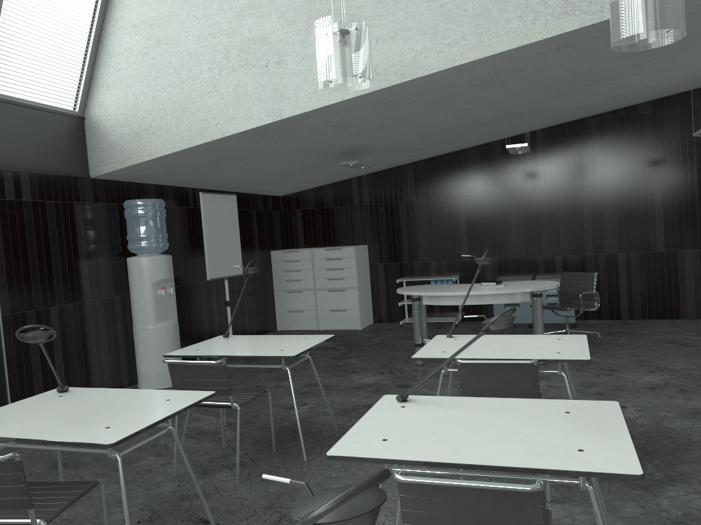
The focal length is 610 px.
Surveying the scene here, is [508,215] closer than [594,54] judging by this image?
No

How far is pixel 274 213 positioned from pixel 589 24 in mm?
5714

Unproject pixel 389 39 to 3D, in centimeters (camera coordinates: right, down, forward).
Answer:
(30, -168, 458)

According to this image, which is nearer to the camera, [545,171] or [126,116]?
[126,116]

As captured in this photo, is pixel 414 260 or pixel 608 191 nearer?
pixel 608 191

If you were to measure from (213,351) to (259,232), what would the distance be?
487 centimetres

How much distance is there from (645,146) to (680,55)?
2.28m

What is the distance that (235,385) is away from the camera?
18.5 ft

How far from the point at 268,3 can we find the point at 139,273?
264 cm

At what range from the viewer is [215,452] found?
387 cm

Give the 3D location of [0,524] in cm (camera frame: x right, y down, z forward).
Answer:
(-124, 93, 215)

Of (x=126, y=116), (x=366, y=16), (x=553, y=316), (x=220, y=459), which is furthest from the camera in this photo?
(x=553, y=316)

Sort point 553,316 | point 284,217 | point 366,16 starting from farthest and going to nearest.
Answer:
point 284,217
point 553,316
point 366,16

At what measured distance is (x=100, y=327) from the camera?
5.52 metres

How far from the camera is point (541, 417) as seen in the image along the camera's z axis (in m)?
2.12

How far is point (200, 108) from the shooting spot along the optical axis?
5.10m

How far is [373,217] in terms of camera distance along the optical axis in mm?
8852

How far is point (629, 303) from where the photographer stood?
7.84 metres

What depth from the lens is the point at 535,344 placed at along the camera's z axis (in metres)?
3.41

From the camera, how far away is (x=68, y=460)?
390 cm

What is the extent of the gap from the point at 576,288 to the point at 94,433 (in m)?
5.85

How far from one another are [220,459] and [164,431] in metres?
1.23

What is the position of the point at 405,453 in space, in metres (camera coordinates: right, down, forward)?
(0.17, 0.59, 1.86)
